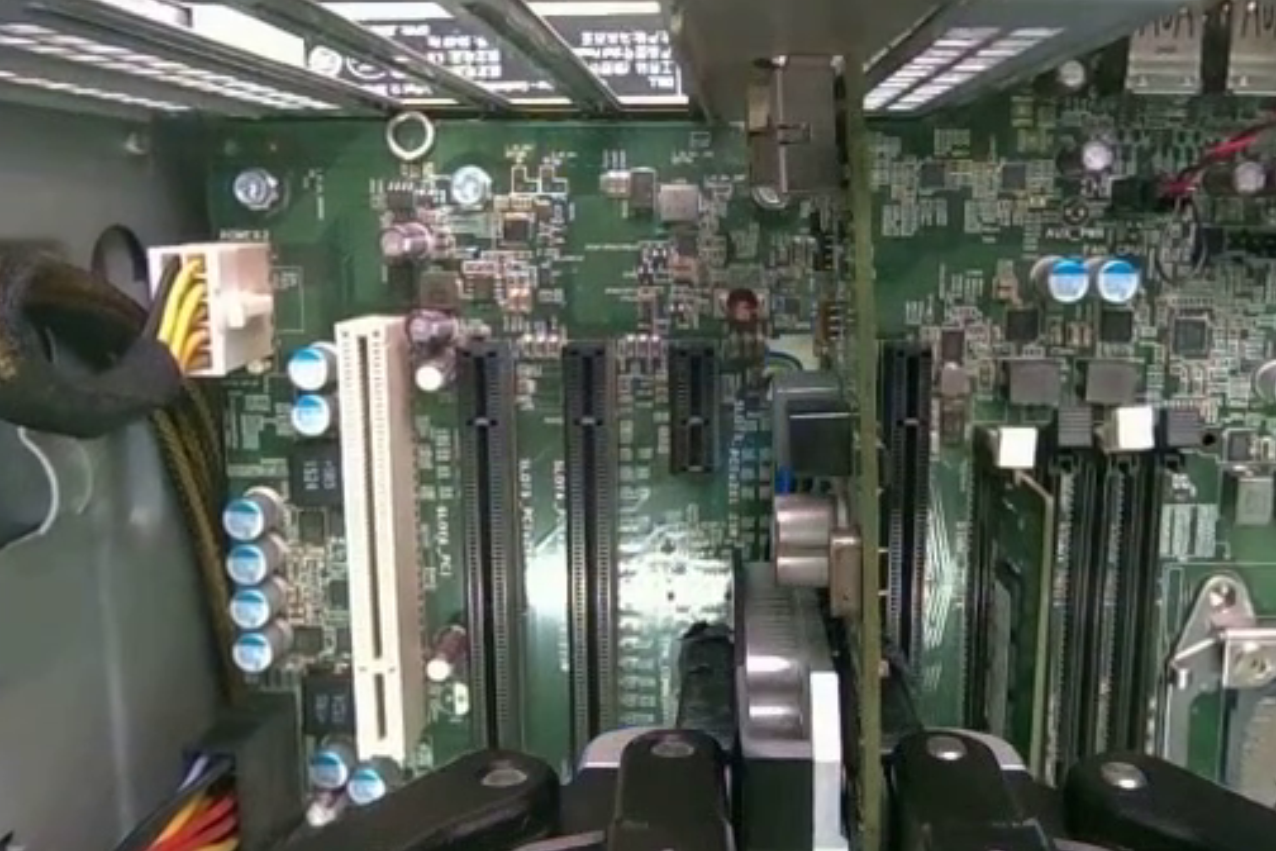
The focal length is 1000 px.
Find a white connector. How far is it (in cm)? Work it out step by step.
Location: (236, 307)
Opposite edges: (208, 245), (217, 376)
Size in pixels = √((217 - 208)² + (376 - 245)²) = 131 px
Actual size ≈ 2.3 cm
Depth = focal length · actual size / size in pixels = 1000 · 2.3 / 131 = 17.6 cm
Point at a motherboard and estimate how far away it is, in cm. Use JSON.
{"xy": [1211, 439], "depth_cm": 19.9}
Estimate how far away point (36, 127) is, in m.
0.154
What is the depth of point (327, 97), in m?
0.165
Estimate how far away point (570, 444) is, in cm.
19.6
